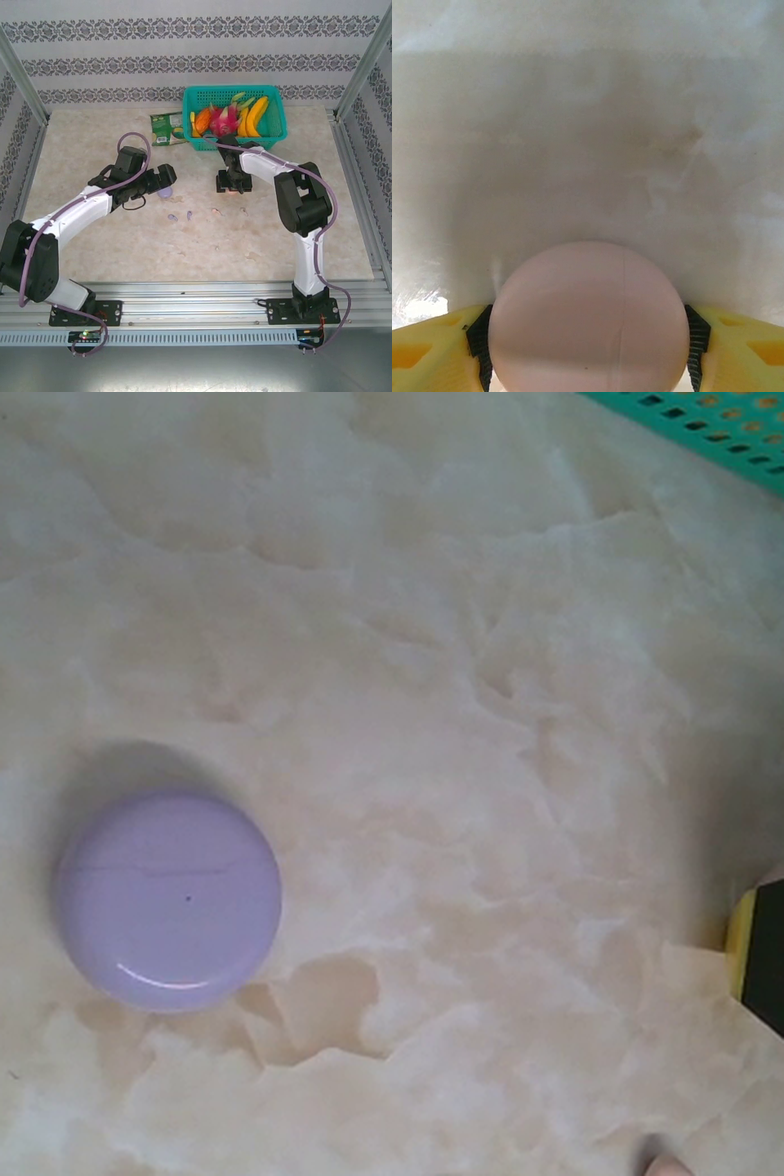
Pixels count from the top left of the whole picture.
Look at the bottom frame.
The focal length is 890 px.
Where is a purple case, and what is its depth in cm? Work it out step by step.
Pixel: (167, 897)
Opposite edges: (58, 929), (278, 875)
Size in pixels = √((278 - 58)² + (929 - 875)²) = 227 px
Real size ≈ 4.8 cm
Distance = focal length · real size / size in pixels = 890 · 4.8 / 227 = 18.8 cm
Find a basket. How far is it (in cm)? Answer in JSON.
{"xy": [778, 399], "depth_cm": 26.2}
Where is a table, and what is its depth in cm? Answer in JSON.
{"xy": [372, 625], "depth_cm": 24.2}
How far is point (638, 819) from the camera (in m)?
0.289
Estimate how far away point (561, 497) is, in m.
0.283
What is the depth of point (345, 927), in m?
0.231
